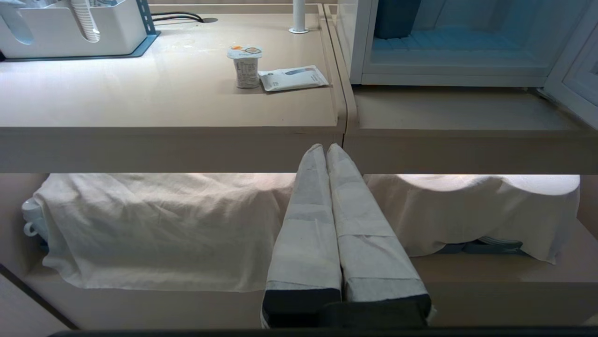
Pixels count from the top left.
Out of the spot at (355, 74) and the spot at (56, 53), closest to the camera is the spot at (355, 74).
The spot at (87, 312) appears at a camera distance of 0.920 metres.
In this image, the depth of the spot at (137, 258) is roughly 0.827 metres.
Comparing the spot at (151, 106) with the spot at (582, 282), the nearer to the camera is the spot at (151, 106).
